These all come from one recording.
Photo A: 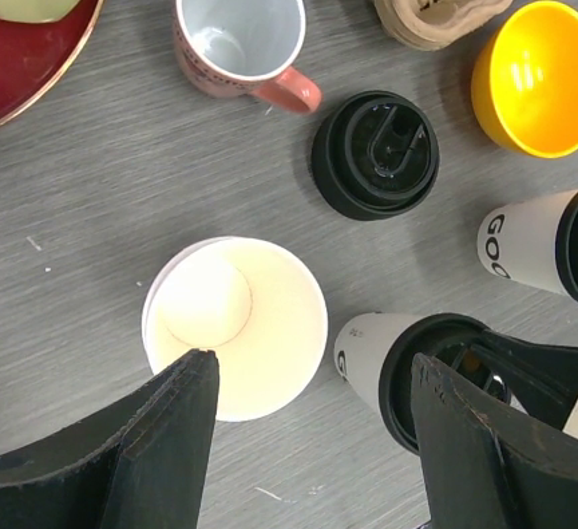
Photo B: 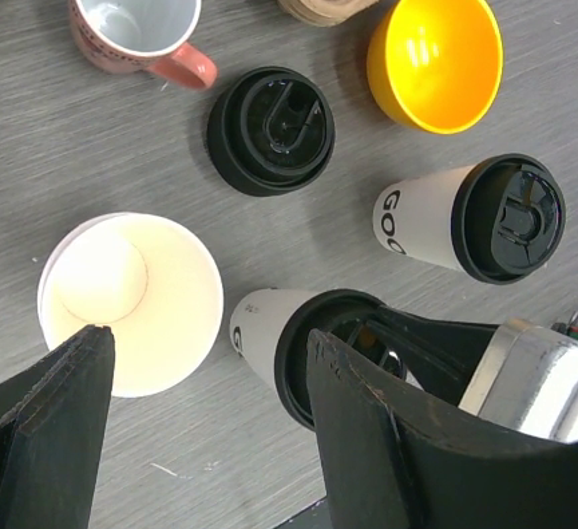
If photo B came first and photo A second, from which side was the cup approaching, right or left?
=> left
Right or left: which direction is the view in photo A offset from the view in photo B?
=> left
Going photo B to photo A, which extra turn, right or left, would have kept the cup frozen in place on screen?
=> right
